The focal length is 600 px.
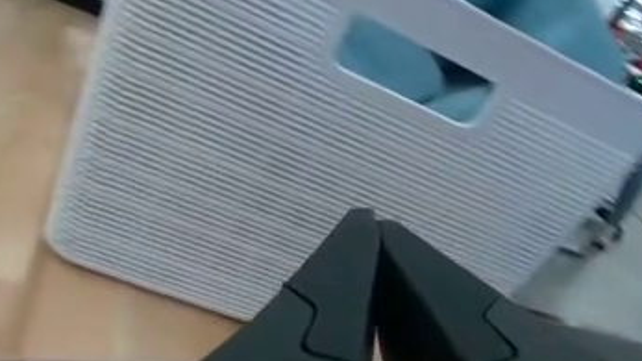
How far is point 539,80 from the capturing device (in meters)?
0.288

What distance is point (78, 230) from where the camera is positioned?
32.3 cm

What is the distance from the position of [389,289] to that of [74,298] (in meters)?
0.266

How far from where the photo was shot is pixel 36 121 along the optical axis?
17.15 inches

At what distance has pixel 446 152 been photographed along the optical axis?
30.9 centimetres

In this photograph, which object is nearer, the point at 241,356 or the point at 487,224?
the point at 241,356

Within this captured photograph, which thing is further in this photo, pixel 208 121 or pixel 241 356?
pixel 208 121

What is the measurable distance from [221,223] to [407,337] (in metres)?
0.254

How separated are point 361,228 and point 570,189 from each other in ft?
0.843

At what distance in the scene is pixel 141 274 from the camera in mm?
338

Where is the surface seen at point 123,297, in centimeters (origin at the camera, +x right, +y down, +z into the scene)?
(-10.8, 6.4, 33.0)

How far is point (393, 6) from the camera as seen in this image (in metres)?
0.271

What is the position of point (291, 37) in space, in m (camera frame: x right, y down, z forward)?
(-0.014, -0.066, 0.277)

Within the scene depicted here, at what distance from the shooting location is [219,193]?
318 mm

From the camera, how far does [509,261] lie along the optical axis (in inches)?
13.94

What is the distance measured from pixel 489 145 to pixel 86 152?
205mm

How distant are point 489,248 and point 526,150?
0.067 metres

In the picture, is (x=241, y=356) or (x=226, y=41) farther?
(x=226, y=41)

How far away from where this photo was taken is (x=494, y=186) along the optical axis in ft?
1.054

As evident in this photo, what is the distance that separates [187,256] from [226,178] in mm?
54

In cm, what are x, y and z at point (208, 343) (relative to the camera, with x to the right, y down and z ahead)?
(-6.2, 8.8, 33.0)
